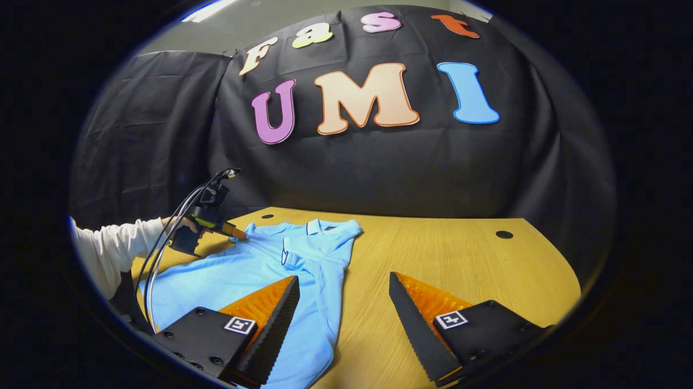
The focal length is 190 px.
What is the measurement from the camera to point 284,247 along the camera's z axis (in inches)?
16.83

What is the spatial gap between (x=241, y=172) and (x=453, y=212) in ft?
3.357

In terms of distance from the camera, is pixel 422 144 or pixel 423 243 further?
pixel 422 144

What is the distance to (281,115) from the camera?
27.71 inches

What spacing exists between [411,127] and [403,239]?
16.05 inches

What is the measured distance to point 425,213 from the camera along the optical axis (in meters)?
0.615

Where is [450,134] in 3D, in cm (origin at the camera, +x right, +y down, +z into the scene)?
(34.5, -22.7, 50.4)

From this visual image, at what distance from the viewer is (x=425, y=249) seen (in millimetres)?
382

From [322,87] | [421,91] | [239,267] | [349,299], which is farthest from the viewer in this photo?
[322,87]

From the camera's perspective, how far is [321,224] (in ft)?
2.018

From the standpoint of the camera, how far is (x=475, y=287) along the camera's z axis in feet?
0.710

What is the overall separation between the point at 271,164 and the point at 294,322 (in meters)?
0.754

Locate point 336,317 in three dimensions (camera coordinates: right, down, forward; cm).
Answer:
(-1.3, 19.8, 20.3)

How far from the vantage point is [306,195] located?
77.8 cm

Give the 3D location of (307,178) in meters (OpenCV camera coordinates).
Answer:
(-0.163, -0.076, 0.749)

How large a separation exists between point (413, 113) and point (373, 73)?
0.241m

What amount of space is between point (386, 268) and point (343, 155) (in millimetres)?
478

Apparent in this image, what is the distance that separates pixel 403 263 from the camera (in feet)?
1.115

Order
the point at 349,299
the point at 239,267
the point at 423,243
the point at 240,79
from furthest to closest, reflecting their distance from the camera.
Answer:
1. the point at 240,79
2. the point at 423,243
3. the point at 239,267
4. the point at 349,299

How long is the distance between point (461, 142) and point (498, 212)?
0.328m

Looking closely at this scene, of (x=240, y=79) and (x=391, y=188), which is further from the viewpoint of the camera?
(x=240, y=79)

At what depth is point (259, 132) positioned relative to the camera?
76.0cm

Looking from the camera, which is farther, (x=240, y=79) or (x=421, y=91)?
(x=240, y=79)
